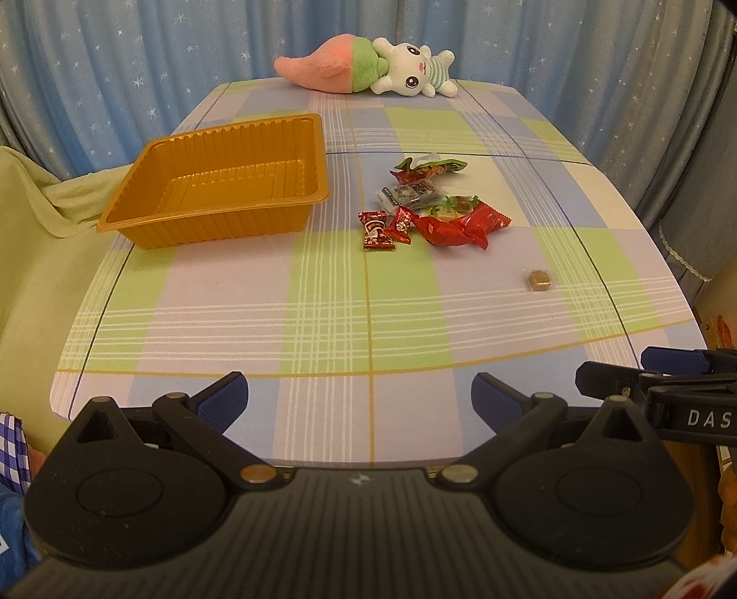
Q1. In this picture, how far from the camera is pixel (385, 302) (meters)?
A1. 0.332 m

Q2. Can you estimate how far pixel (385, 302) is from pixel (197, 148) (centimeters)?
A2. 36.9 cm

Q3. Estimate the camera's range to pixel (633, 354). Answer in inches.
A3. 11.3 in

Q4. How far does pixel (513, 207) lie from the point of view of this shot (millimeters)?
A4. 430 mm

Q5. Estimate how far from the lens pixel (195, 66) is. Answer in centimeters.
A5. 73.5 cm

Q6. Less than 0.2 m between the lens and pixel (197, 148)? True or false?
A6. false

